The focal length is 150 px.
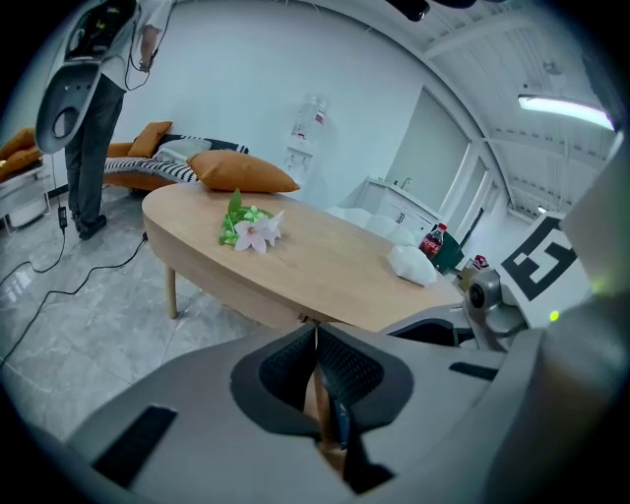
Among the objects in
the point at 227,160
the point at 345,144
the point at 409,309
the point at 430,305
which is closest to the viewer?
the point at 409,309

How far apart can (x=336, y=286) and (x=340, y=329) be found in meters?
0.118

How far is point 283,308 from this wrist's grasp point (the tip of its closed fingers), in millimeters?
94

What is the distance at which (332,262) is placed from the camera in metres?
0.266

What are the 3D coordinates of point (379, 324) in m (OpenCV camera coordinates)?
(0.083, 0.092, 0.172)

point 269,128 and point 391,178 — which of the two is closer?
point 269,128

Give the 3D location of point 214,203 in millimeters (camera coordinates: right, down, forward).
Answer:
(-238, -117, 303)

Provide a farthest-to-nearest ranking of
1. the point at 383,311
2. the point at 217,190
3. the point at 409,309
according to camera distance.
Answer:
the point at 217,190 > the point at 409,309 > the point at 383,311

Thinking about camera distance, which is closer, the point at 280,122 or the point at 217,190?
the point at 217,190

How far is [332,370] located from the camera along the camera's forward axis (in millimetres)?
81

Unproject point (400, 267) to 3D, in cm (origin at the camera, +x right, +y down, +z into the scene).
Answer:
(19.8, 3.4, 31.8)

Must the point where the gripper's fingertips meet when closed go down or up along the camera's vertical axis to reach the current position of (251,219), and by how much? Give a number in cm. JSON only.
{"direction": "up", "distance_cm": 10.4}

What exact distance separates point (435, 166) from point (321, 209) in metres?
1.983

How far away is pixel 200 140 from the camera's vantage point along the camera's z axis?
3.511 feet

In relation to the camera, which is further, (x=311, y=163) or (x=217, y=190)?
(x=311, y=163)

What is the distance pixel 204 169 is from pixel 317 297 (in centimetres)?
40.5

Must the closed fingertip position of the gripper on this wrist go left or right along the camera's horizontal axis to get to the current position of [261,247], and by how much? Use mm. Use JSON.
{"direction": "left", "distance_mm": 88}

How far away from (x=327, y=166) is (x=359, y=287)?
169.1 centimetres

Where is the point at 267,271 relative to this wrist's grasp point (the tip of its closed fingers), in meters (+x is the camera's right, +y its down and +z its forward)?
(-0.070, -0.029, 0.076)

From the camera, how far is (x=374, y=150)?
151.0cm

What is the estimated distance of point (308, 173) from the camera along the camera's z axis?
4.236 ft

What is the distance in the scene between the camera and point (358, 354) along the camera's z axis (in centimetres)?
6.7

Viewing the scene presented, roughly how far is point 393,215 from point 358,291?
61.15 inches

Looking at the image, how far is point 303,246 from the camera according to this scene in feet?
0.911

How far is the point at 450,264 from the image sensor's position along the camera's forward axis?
1853mm

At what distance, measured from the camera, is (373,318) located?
0.178 meters

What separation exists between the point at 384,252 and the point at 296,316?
34.9 cm
